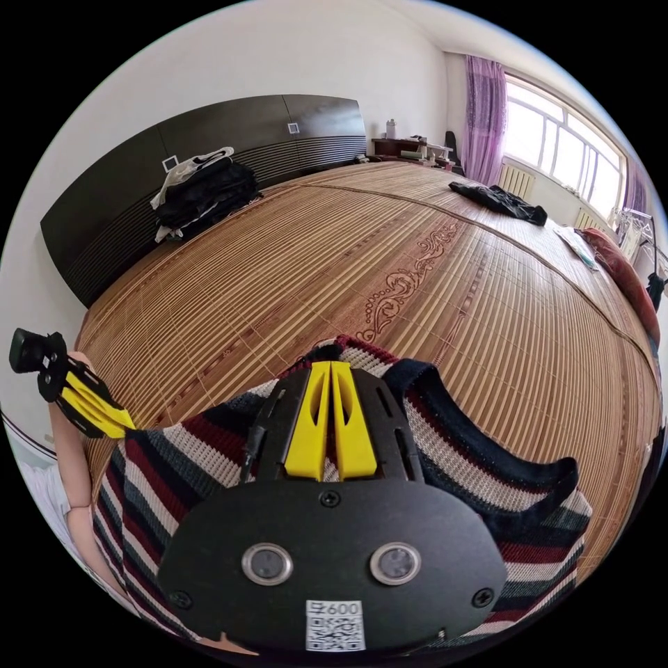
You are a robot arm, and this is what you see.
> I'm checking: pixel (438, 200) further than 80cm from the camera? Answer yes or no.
No
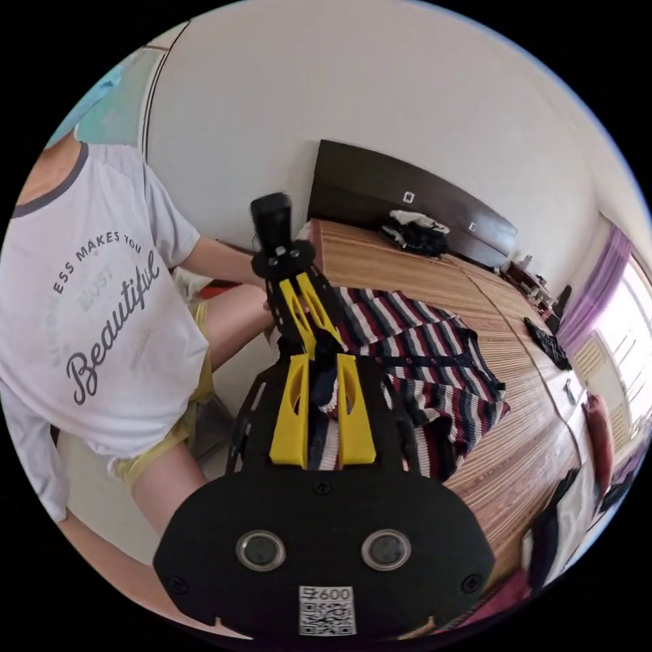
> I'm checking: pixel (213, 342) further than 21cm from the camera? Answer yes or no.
Yes
